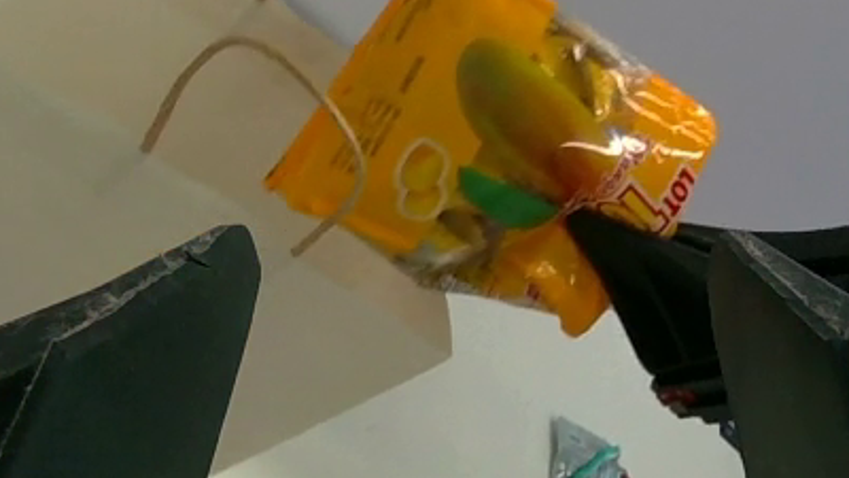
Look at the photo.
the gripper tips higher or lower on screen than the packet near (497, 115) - lower
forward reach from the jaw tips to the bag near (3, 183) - 5.2 in
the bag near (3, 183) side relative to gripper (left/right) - left
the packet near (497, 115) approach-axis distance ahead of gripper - 5.3 in
